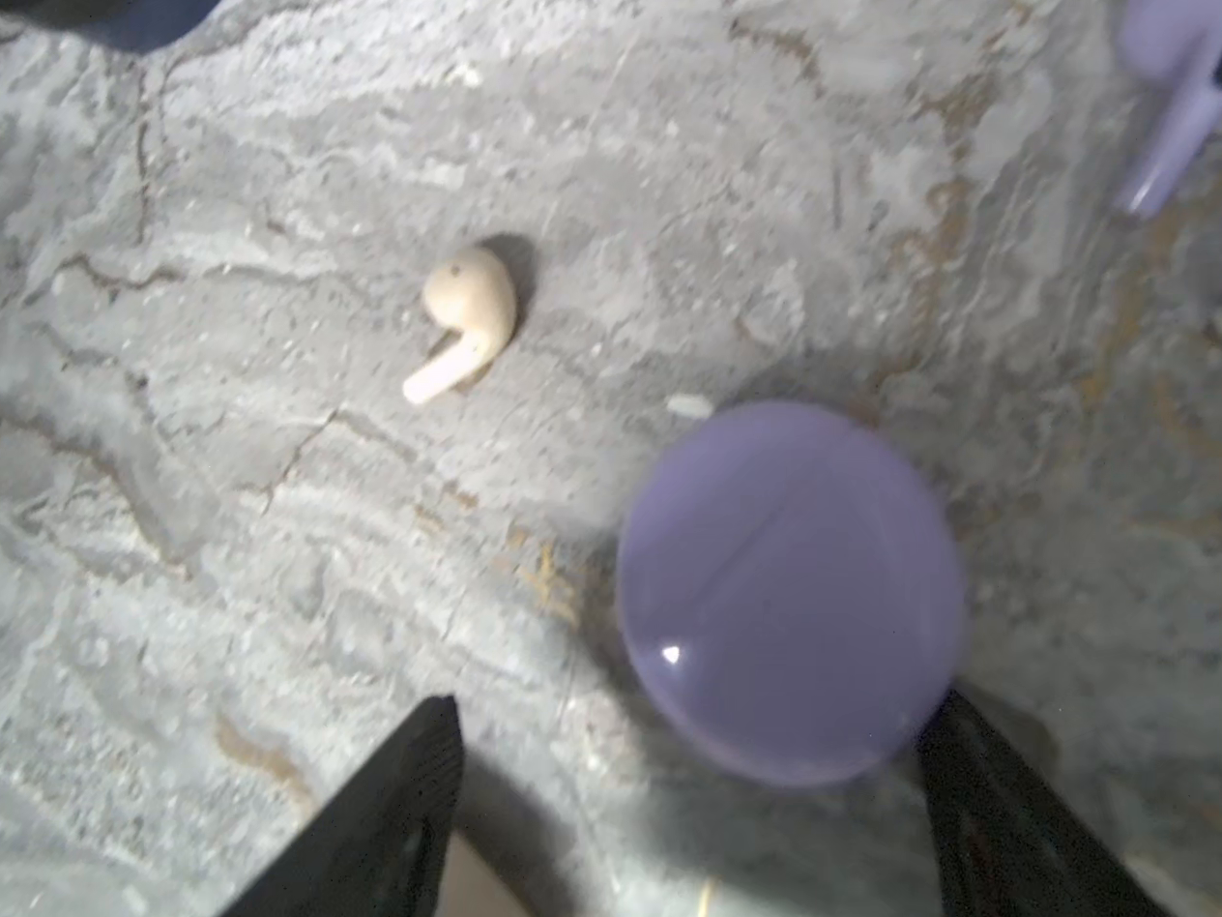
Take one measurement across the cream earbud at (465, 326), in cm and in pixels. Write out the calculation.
Real size ≈ 2.6 cm
Edge pixels: (453, 387), (482, 245)
Size in the image = √((482 - 453)² + (387 - 245)²) = 145 px
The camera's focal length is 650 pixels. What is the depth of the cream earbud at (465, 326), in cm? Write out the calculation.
Depth = focal length × real size / size in the image = 650 × 2.6 / 145 = 11.7 cm
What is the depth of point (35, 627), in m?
0.16
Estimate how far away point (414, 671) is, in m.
0.13
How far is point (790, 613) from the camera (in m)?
0.09
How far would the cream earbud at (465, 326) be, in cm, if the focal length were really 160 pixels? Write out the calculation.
Depth = focal length × real size / size in the image = 160 × 2.6 / 145 = 2.9 cm
